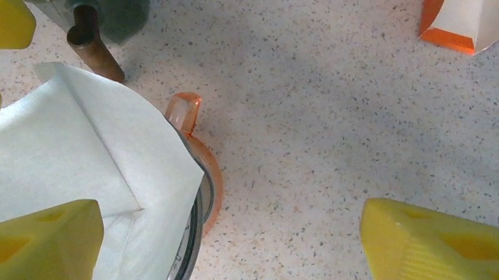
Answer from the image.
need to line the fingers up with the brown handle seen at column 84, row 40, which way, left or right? left
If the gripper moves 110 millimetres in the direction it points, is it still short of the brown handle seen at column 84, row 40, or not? yes
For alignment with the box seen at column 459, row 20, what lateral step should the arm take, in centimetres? right 21.8 centimetres
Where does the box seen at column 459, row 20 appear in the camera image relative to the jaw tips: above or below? above
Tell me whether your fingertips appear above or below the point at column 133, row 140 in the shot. below
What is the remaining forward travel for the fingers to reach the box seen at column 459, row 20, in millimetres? 243 millimetres
